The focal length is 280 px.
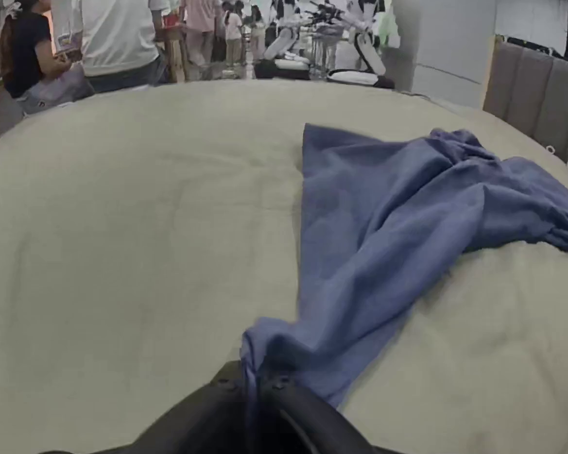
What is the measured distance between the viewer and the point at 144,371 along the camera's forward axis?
4.56 inches

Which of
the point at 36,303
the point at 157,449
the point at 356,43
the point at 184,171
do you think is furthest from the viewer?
the point at 356,43

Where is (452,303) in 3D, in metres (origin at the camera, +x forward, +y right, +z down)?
(0.167, 0.118, 0.050)

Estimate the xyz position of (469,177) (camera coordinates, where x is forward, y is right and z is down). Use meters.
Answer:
(0.286, 0.224, -0.062)

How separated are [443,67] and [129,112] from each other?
10.722 feet

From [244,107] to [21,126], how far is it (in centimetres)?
77.2

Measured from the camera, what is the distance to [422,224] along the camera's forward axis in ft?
0.57

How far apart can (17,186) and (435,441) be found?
0.51 metres

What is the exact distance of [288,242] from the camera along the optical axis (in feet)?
0.67

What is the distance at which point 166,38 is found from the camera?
1318 mm

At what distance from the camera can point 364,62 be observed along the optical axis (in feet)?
8.93

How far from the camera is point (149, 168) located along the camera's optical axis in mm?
290

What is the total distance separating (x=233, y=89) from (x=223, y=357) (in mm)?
740

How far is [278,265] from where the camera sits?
0.18 m

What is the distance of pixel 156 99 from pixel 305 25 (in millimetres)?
3176

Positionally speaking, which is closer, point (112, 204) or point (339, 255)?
point (339, 255)

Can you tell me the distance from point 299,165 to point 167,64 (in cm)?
158.0

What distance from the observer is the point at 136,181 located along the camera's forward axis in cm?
26.6

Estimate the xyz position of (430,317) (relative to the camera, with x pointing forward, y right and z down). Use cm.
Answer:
(15.7, 9.6, 5.5)

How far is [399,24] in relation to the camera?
2.66 m

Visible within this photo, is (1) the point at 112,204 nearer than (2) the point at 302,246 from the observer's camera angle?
No

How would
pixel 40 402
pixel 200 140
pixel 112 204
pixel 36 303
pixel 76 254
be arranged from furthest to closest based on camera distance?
1. pixel 200 140
2. pixel 112 204
3. pixel 76 254
4. pixel 36 303
5. pixel 40 402
